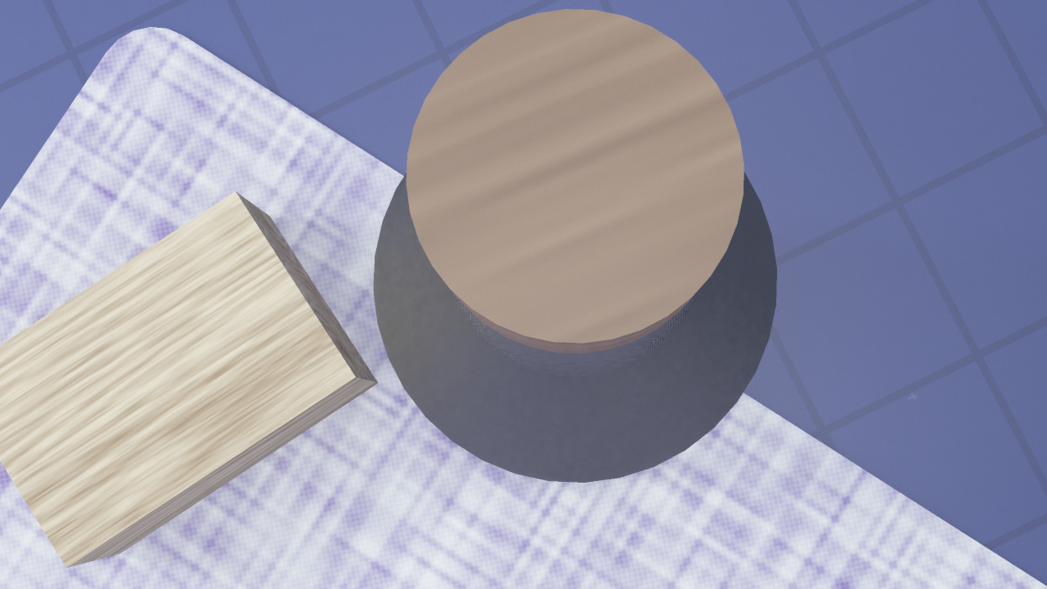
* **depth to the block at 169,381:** 0.331m
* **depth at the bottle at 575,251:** 0.137m
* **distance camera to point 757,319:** 0.220m
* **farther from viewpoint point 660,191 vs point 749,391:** Point 749,391
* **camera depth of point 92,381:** 0.331m
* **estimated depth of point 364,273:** 0.370m
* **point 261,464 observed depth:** 0.367m
